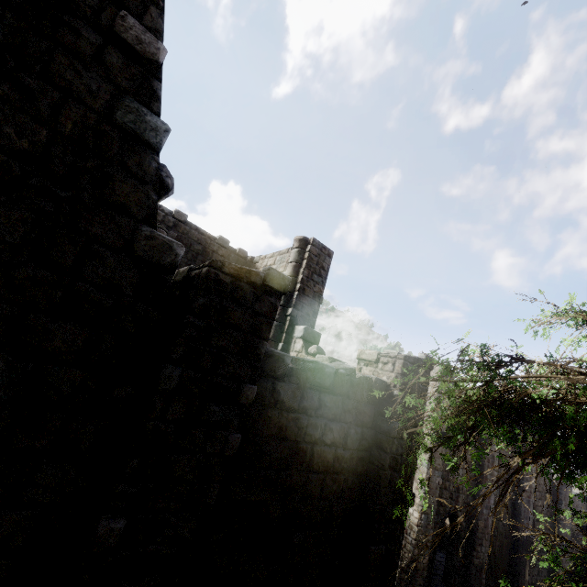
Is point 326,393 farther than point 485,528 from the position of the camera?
No

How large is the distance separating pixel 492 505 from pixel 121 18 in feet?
88.5

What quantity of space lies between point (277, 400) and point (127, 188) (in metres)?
3.88

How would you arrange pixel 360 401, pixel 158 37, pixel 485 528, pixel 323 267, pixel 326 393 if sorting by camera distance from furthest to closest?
pixel 485 528, pixel 323 267, pixel 360 401, pixel 326 393, pixel 158 37

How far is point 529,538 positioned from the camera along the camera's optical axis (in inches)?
666

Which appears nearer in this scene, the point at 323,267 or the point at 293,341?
the point at 293,341

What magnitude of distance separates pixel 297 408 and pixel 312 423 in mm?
512

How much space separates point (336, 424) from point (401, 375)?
1943 mm

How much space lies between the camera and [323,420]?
222 inches

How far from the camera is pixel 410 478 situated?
6664mm

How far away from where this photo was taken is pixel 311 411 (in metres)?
5.47

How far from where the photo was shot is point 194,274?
424 centimetres

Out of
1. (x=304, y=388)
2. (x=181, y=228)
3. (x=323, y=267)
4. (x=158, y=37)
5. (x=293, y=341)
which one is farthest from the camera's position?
(x=181, y=228)

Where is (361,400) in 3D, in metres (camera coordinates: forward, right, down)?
(6.32, 1.47, 2.30)

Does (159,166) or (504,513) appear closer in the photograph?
(159,166)

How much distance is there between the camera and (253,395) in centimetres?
428

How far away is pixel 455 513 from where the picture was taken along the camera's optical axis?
1783 centimetres

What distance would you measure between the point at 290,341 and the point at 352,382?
4.55 metres

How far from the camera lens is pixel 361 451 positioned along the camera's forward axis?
20.6 ft

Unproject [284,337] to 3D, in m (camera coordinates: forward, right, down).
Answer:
(10.55, -0.31, 1.57)

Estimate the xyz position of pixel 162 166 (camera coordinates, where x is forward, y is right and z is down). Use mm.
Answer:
(4055, -1806, -1755)

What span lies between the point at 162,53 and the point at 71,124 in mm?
1636

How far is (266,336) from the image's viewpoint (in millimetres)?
4480
